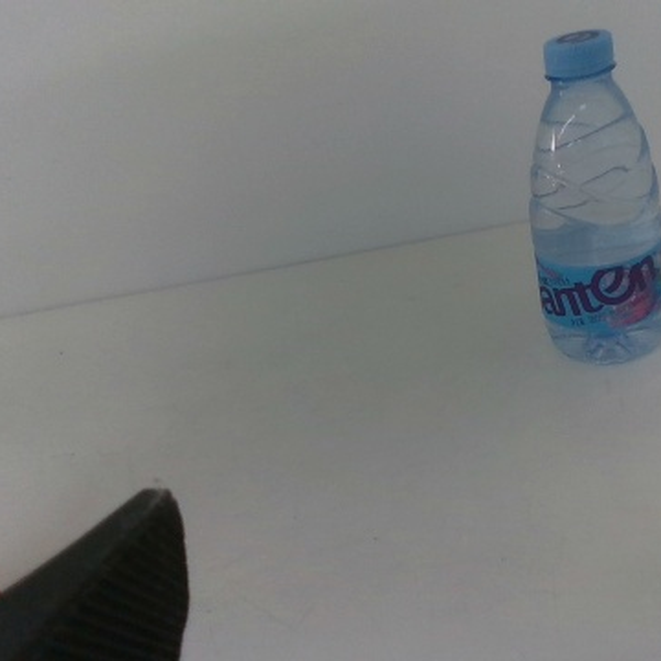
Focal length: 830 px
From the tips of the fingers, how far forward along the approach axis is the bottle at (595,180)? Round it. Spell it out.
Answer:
Twenty-nine centimetres.
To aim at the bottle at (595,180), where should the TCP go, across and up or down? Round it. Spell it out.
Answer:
Nine centimetres to the right / zero centimetres up.
